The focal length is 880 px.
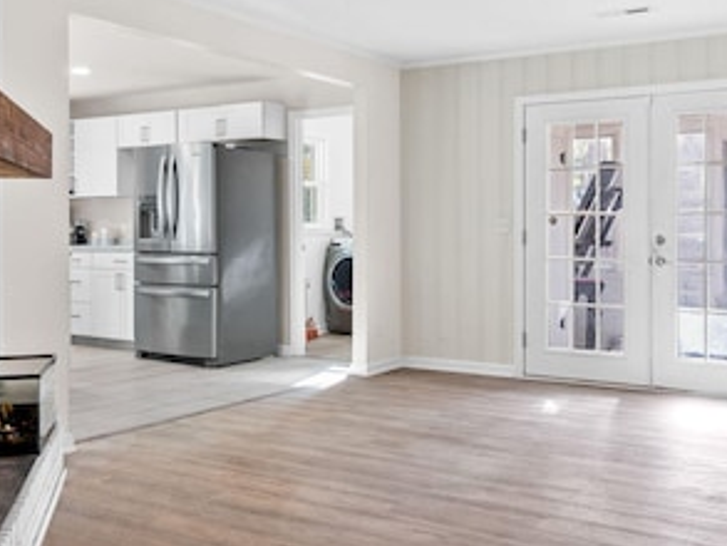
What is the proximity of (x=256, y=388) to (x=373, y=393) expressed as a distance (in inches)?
32.7

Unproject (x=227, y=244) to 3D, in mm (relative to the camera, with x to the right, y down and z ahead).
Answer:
(-1101, -238, 7097)

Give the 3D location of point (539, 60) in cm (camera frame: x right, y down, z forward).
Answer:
(129, -156, 639)

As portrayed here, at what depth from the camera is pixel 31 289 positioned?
13.1 feet

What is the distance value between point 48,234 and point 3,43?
88 centimetres

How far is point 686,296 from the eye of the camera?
19.4 feet

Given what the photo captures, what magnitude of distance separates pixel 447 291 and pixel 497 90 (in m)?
1.58

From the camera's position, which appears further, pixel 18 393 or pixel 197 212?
pixel 197 212

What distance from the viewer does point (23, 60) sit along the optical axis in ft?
12.9

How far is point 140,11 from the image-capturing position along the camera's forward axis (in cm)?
456

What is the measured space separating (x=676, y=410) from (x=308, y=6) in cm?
325

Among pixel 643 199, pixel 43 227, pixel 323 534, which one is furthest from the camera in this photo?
pixel 643 199

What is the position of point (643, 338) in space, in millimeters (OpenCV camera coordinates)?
(1901, 436, 6080)

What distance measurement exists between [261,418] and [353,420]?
54 centimetres

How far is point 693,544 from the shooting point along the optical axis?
3.19 m

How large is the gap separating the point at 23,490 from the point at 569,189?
14.7 ft

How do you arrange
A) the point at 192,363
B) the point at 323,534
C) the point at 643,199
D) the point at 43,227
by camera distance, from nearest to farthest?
1. the point at 323,534
2. the point at 43,227
3. the point at 643,199
4. the point at 192,363

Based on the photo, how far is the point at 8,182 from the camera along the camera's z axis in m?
3.85

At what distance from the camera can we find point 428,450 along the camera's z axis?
14.6 feet

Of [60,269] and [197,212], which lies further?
[197,212]

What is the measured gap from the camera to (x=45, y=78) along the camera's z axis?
4052mm

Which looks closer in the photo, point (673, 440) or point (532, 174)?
point (673, 440)

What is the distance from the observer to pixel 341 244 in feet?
30.9
